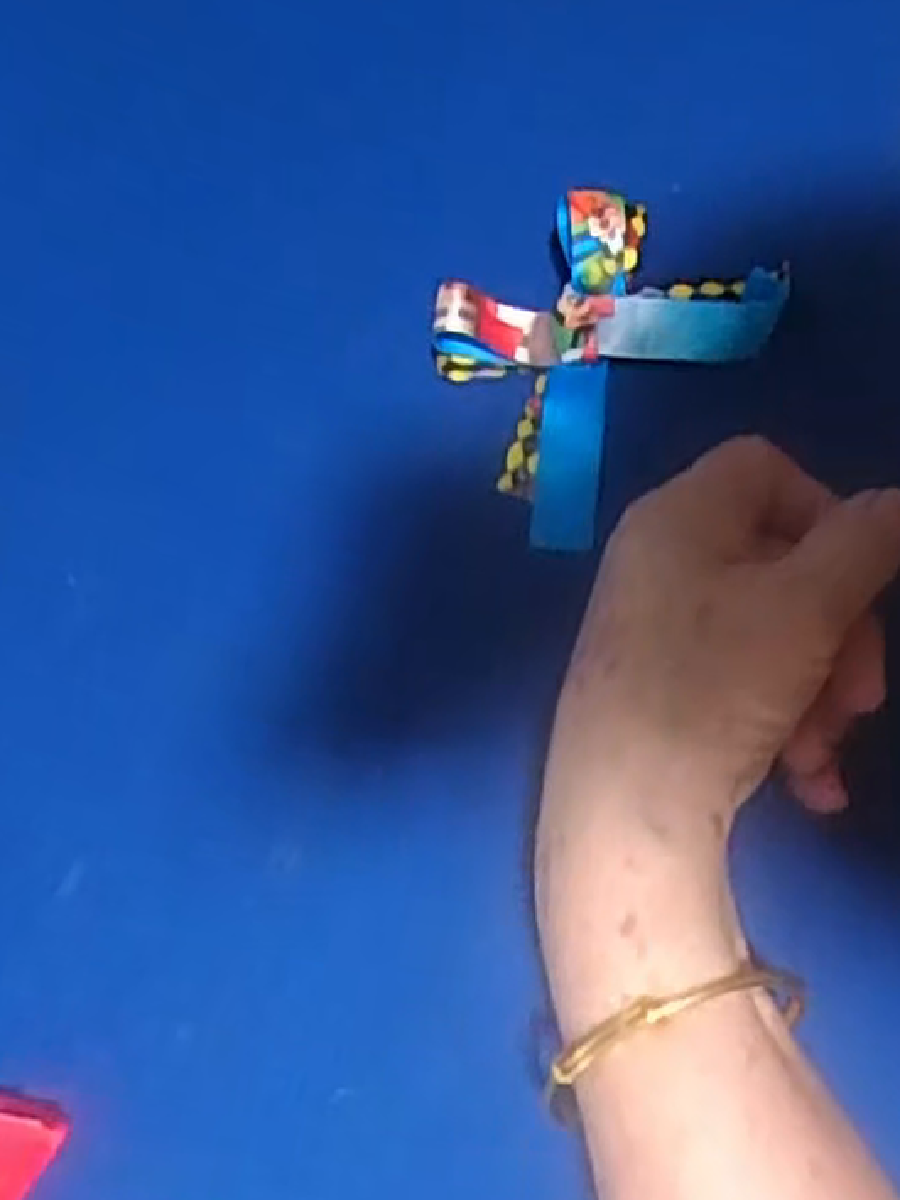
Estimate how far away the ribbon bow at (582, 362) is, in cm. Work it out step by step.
Opposite edges: (785, 264), (536, 549)
Actual size: about 12.4 cm
Size in the image = sqrt((785 - 536)^2 + (549 - 264)^2) = 378 px
Focal length: about 1330 px
Depth = focal length * actual size / size in the image = 1330 * 12.4 / 378 = 43.6 cm
